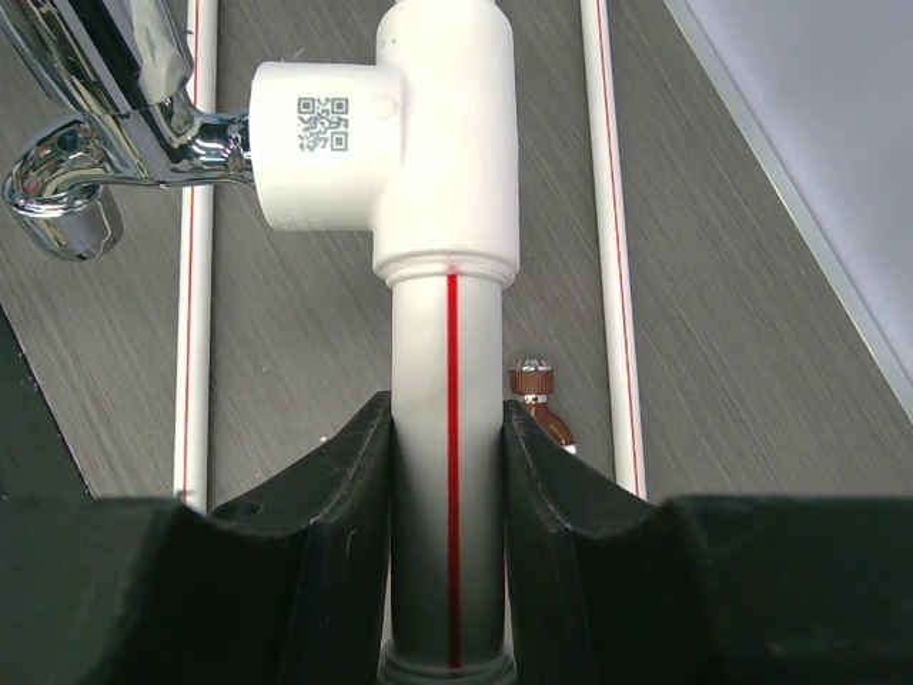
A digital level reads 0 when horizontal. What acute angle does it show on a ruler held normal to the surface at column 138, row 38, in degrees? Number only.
22
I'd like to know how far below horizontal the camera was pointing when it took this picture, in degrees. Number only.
80
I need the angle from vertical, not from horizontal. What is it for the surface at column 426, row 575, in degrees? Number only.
65
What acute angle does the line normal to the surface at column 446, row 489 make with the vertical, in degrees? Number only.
4
